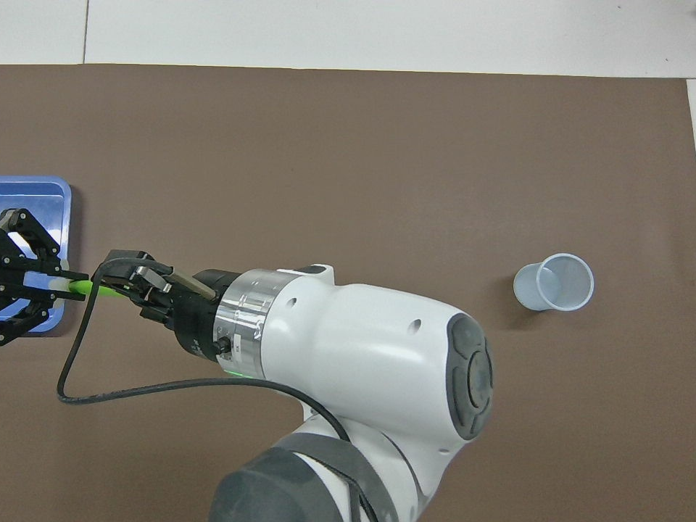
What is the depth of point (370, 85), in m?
0.929
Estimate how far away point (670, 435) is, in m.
0.848
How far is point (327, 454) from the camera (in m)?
0.299
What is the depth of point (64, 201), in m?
0.865
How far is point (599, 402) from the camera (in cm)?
85.4
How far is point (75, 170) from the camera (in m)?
0.894
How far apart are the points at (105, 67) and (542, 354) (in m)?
0.942
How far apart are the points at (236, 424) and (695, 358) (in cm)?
80.0
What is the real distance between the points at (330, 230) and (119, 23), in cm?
56.1
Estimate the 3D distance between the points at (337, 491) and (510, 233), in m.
0.738
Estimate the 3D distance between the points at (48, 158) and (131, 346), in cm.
37.3
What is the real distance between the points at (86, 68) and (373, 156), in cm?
55.7
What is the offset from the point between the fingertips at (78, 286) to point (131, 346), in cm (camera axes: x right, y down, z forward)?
-3.6, 11.8, 29.7
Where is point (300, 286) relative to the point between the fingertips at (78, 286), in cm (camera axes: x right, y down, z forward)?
24.5, -1.1, -21.2
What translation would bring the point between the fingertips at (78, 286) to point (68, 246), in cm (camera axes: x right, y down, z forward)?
-15.1, -5.5, 31.1
